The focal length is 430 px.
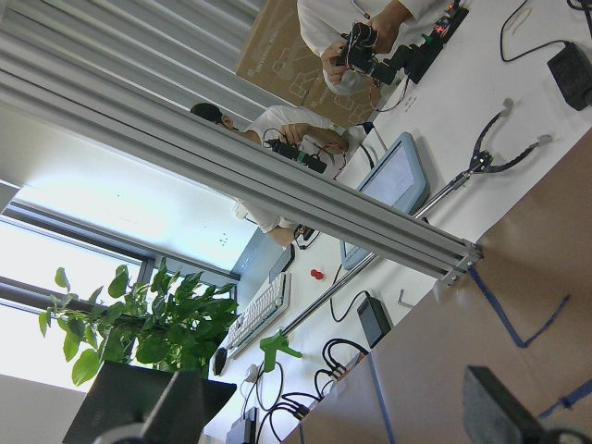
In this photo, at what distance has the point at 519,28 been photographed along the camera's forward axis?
2.658 feet

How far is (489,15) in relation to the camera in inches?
35.85

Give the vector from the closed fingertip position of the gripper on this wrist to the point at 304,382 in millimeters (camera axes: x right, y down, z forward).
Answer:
(5, 326, 868)

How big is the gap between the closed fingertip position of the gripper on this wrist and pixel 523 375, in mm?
412

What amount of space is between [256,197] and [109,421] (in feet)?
2.942

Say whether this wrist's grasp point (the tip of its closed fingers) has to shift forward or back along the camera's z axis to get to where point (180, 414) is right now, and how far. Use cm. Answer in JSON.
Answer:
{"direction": "back", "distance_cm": 4.0}

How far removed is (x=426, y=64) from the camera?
1.060 m

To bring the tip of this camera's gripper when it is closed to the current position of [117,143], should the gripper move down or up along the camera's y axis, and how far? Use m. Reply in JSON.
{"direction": "up", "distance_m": 0.139}

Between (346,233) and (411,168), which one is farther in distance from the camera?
(411,168)

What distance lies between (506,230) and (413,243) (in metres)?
0.126

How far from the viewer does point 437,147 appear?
90.2cm

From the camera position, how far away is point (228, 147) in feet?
1.510

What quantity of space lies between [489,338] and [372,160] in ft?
2.162

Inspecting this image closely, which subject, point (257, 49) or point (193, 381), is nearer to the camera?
point (193, 381)

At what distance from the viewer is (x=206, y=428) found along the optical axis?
1.486 metres

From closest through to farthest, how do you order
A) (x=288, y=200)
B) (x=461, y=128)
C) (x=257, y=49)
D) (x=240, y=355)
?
(x=288, y=200) < (x=461, y=128) < (x=240, y=355) < (x=257, y=49)

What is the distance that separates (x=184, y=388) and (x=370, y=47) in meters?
1.133

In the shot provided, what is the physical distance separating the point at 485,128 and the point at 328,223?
0.424m

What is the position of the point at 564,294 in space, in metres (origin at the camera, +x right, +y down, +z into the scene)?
(0.291, 0.079, 0.467)

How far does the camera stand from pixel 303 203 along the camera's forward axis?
1.663 feet

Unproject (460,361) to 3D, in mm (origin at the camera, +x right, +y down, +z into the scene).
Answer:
(211, 181, 560)

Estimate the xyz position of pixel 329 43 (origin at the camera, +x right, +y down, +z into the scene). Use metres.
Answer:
(0.110, -0.620, 1.489)

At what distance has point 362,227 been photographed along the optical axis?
0.536 meters

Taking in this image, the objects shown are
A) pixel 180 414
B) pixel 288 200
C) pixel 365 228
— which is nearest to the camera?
pixel 180 414

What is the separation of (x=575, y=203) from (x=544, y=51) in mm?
374

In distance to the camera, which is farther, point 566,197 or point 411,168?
point 411,168

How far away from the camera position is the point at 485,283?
1.862 feet
